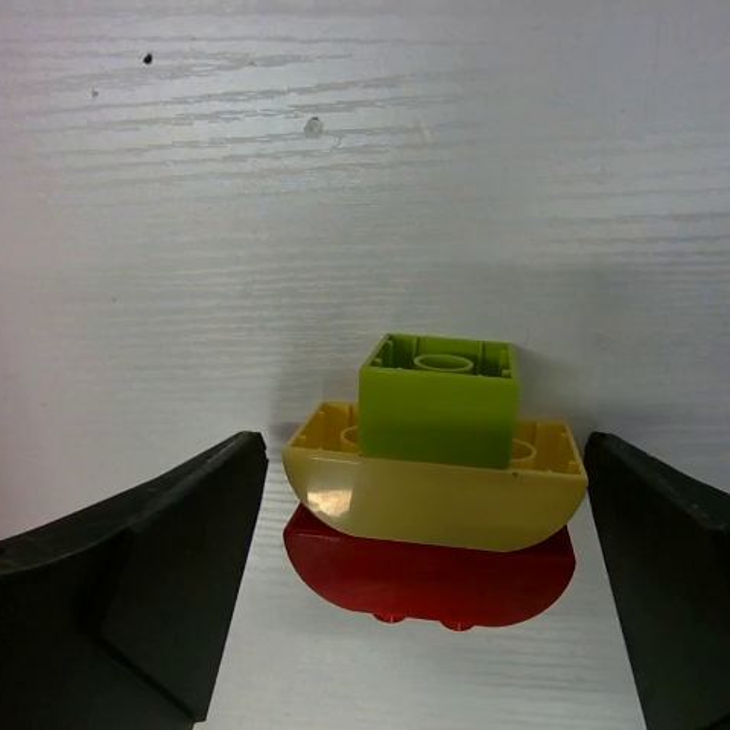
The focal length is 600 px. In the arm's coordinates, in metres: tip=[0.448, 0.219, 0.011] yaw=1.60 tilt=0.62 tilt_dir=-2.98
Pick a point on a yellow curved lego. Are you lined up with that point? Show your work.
Yellow curved lego: pixel (499, 510)
Spot straight below the gripper: (422, 446)
Offset right in the picture ≈ 0.018 m
Offset up in the picture ≈ 0.000 m
Picture right, in the arm's axes = (cos(yaw), sin(yaw)) = (cos(1.60), sin(1.60)) = (-0.029, 1.000)
Picture up, in the arm's axes = (-sin(yaw), cos(yaw)) = (-1.000, -0.029)
Move = offset right × picture right + offset up × picture up = 0.018 × (-0.029, 1.000) + 0.000 × (-1.000, -0.029) = (-0.001, 0.018) m
New position = tip + move = (0.448, 0.219) + (-0.001, 0.018) = (0.447, 0.237) m
Length of the move = √((-0.001)² + 0.018²) = 0.018 m
Lined up (within 0.02 m)? 0.018 < 0.02, so yes
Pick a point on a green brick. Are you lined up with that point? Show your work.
Green brick: pixel (438, 396)
Spot straight below the gripper: (422, 446)
Offset right in the picture ≈ 0.007 m
Offset up in the picture ≈ 0.023 m
Picture right, in the arm's axes = (cos(yaw), sin(yaw)) = (cos(1.60), sin(1.60)) = (-0.029, 1.000)
Picture up, in the arm's axes = (-sin(yaw), cos(yaw)) = (-1.000, -0.029)
Move = offset right × picture right + offset up × picture up = 0.007 × (-0.029, 1.000) + 0.023 × (-1.000, -0.029) = (-0.023, 0.006) m
New position = tip + move = (0.448, 0.219) + (-0.023, 0.006) = (0.425, 0.225) m
Length of the move = √((-0.023)² + 0.006²) = 0.024 m
Lined up (within 0.02 m)? 0.024 ≥ 0.02, so no
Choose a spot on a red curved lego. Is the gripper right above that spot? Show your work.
Red curved lego: pixel (394, 581)
Spot straight below the gripper: (422, 446)
Offset right in the picture ≈ -0.003 m
Offset up in the picture ≈ -0.019 m
Picture right, in the arm's axes = (cos(yaw), sin(yaw)) = (cos(1.60), sin(1.60)) = (-0.029, 1.000)
Picture up, in the arm's axes = (-sin(yaw), cos(yaw)) = (-1.000, -0.029)
Move = offset right × picture right + offset up × picture up = -0.003 × (-0.029, 1.000) + (-0.019) × (-1.000, -0.029) = (0.019, -0.002) m
New position = tip + move = (0.448, 0.219) + (0.019, -0.002) = (0.467, 0.217) m
Length of the move = √(0.019² + (-0.002)²) = 0.019 m
Lined up (within 0.02 m)? 0.019 < 0.02, so yes
